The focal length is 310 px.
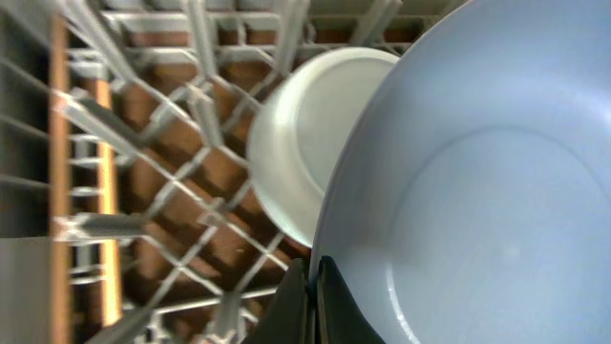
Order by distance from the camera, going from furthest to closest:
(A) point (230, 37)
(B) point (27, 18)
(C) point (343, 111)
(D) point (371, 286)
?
(A) point (230, 37) > (B) point (27, 18) > (C) point (343, 111) > (D) point (371, 286)

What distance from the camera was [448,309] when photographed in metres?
0.124

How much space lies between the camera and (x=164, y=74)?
0.732 ft

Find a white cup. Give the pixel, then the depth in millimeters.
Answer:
(297, 143), 142 millimeters

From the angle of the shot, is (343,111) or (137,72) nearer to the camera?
(343,111)

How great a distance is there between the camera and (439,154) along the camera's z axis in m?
0.122

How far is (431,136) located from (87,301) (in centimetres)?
22.0

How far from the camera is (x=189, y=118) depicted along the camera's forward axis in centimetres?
21.7

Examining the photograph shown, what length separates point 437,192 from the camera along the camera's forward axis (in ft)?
0.401

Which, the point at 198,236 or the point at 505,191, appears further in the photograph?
the point at 198,236

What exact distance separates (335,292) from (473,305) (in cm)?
8.8

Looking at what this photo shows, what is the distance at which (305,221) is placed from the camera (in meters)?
0.150

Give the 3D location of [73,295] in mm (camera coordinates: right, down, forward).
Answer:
(-141, 77, 188)

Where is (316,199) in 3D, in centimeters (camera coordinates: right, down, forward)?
(0.6, 1.3, 14.2)

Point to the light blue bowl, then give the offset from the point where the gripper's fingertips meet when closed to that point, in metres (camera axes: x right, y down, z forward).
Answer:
(477, 192), offset (0.071, -0.026, 0.030)

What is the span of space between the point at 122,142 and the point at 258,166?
0.085m

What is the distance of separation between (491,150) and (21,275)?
0.229 m

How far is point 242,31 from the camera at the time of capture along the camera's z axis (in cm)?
23.2

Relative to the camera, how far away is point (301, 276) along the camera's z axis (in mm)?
79
